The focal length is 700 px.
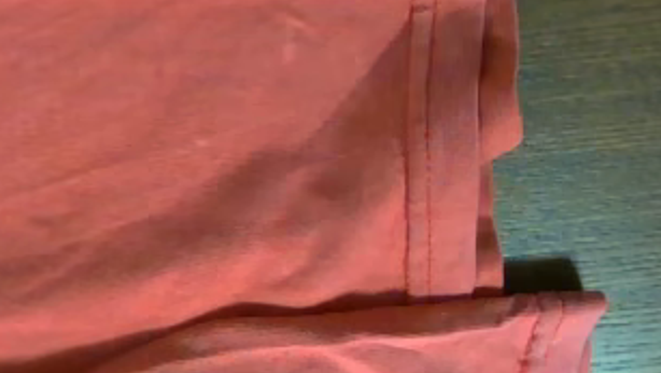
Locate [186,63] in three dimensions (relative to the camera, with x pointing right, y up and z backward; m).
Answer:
(-0.039, 0.033, -0.183)

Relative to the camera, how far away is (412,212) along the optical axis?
20.0 cm

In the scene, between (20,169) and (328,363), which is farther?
(328,363)

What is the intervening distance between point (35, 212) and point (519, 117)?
0.134 m

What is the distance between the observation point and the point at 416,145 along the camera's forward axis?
0.195m

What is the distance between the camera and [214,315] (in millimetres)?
201

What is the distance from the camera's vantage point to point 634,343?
22.4 cm

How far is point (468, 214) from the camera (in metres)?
0.201

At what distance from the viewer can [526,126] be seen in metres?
0.203

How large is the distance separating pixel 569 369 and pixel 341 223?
8.2 cm

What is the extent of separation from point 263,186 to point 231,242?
18 millimetres

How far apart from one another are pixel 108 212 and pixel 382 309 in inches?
3.26

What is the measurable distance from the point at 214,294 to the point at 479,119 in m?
0.087

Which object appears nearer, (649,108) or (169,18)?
(169,18)

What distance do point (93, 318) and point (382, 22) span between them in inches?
4.55

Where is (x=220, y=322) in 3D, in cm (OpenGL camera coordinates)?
(-3.2, -3.9, -20.1)

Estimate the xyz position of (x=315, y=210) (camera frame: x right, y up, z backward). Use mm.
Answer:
(-5, -6, -197)

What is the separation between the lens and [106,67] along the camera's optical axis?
7.09 inches

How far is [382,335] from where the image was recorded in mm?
204

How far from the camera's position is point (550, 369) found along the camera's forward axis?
0.717 feet
